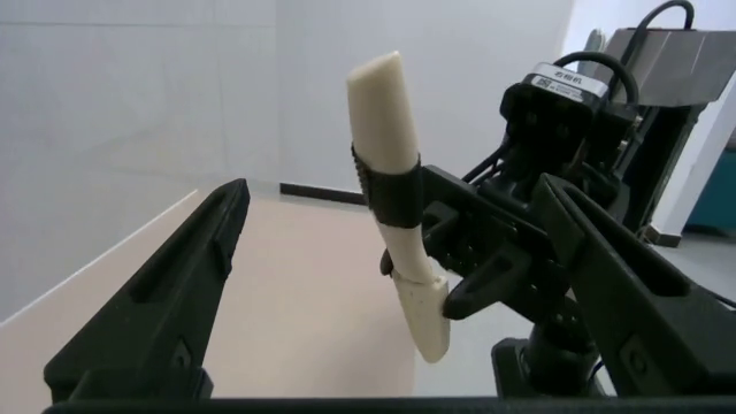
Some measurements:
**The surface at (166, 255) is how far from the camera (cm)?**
about 9.1 centimeters

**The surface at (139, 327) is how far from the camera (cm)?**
about 7.1 centimeters

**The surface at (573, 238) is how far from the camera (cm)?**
about 10.3 centimeters

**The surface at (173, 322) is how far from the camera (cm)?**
about 7.6 centimeters

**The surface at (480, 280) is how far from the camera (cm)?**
about 20.4 centimeters

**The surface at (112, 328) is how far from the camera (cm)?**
about 7.1 centimeters

